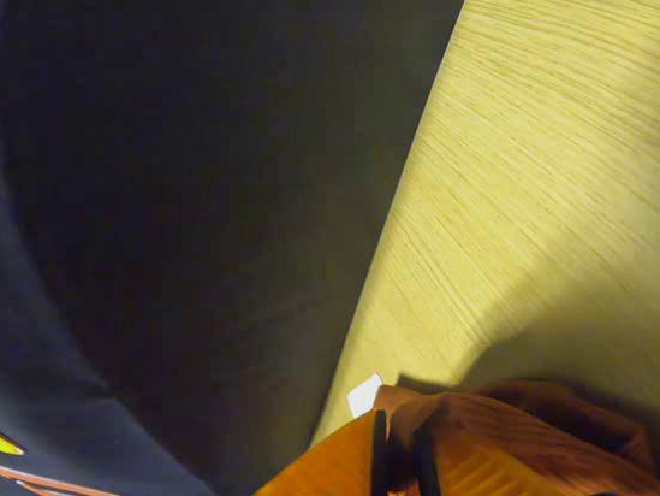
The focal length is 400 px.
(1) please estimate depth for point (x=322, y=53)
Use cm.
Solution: ~15.1 cm
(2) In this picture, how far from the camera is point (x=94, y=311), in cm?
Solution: ~16.4 cm
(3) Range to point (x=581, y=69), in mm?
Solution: ~112 mm
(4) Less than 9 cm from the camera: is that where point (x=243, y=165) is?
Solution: no
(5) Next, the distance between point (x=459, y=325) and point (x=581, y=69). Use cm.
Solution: ~16.3 cm
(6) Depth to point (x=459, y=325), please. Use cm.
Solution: ~20.6 cm
